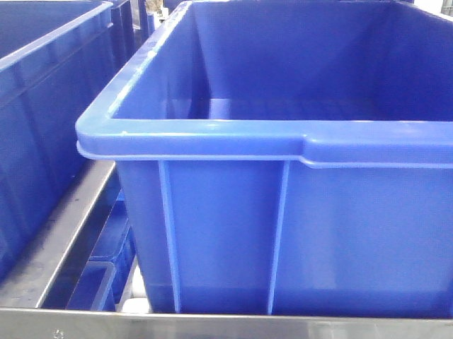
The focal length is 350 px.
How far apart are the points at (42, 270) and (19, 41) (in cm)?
44.3
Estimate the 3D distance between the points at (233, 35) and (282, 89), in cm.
12.8
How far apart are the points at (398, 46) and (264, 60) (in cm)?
21.0
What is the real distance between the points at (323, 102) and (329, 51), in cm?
8.8
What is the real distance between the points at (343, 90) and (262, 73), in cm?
15.1
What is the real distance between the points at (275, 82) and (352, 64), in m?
0.136
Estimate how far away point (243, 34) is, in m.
0.589
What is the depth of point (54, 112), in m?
0.375
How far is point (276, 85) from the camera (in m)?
0.629
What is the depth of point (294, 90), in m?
0.631
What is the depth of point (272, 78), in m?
0.624
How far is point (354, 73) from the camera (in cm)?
61.8
